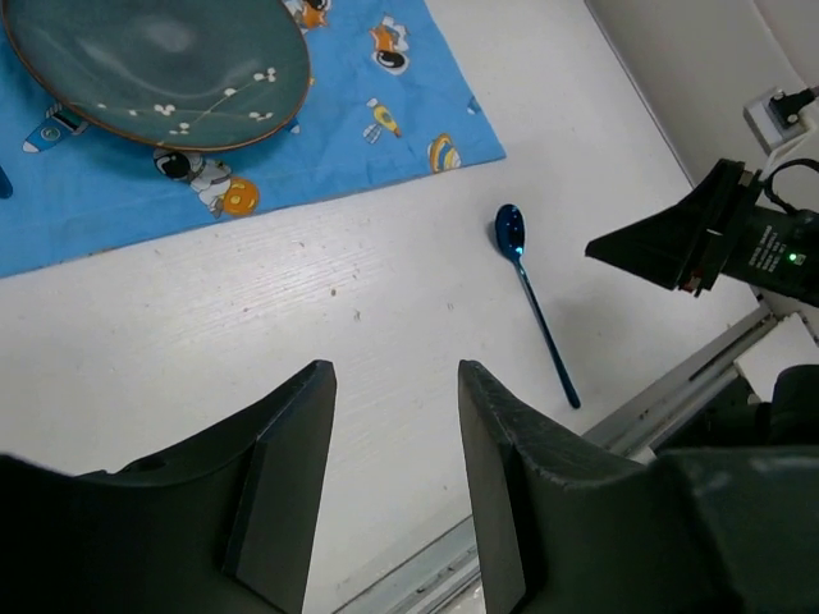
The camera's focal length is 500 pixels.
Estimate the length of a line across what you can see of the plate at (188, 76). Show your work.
Actual size ~ 19.8 cm
Edge pixels: (32, 75), (310, 75)
Size in the image = 310 - 32 = 278 px
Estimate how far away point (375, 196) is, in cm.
45.4
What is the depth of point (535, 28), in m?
0.656
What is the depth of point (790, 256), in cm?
34.7
